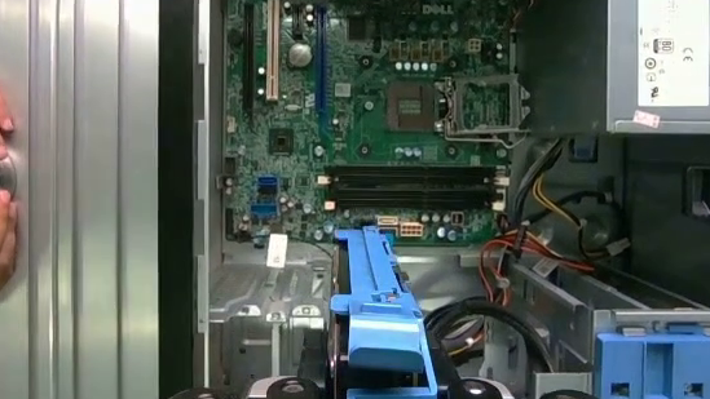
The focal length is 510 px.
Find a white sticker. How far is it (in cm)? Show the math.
Pixel: (673, 0)
Opposite edges: (638, 40), (709, 40)
Span in pixels = 709 - 638 = 71 px
True span: about 4.3 cm
Depth = focal length * true span / span in pixels = 510 * 4.3 / 71 = 30.9 cm
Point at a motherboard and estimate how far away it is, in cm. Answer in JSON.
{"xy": [374, 97], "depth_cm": 43.8}
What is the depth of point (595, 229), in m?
0.448
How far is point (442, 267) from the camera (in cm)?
45.1
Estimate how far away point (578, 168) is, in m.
0.451
